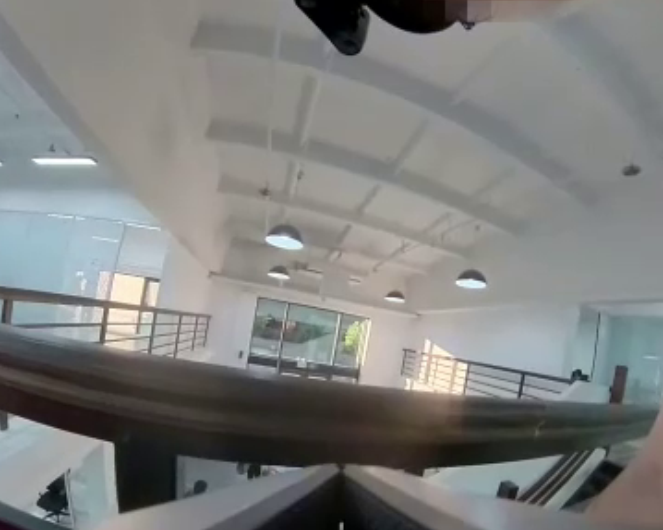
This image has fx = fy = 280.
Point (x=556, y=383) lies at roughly 3.27 m from the camera.
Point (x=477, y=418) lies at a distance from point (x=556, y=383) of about 4.72 m.
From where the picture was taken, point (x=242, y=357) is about 6.23 m away.
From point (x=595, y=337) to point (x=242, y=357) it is 7.61 m.
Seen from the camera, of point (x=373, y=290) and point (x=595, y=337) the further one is point (x=373, y=290).
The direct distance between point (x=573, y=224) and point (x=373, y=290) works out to 4.48 m.
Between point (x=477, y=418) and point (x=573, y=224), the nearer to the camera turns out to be point (x=477, y=418).
